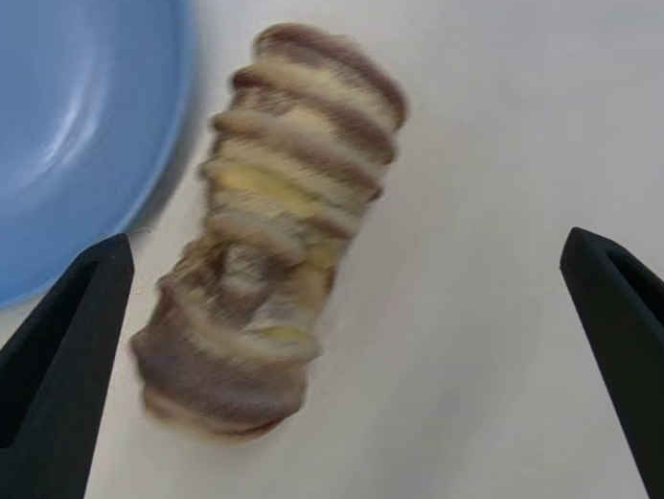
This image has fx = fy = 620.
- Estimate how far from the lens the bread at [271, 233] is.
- About 7.9 inches.
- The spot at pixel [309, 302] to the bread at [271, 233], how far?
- About 1.1 inches.
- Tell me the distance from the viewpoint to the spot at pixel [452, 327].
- About 10.2 inches.
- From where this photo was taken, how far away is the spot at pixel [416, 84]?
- About 9.8 inches.
